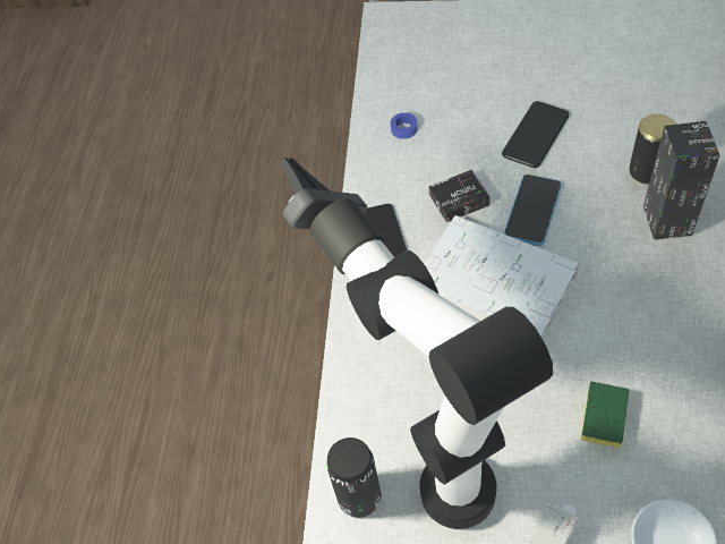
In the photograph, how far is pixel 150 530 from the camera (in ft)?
7.229

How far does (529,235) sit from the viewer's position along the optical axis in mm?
1579

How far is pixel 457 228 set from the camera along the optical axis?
1.579 m

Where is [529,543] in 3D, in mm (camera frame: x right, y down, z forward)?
(232, 377, 1243)

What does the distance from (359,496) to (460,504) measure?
14.8 cm

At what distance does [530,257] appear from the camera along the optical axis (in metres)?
1.529

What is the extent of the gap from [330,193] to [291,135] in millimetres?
1736

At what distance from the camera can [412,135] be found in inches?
68.79

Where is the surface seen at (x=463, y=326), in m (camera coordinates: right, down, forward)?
(0.105, 0.057, 0.926)

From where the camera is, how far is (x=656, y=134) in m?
1.535

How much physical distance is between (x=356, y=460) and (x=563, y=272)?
1.703 ft

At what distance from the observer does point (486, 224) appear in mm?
1611

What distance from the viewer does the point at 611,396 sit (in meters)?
1.373

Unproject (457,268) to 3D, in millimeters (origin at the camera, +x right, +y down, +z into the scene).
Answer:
(162, -7, 1531)

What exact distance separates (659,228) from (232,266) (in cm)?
142.1

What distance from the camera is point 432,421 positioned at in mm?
1149

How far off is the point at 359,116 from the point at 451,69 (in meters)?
0.222

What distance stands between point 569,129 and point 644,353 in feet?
1.636
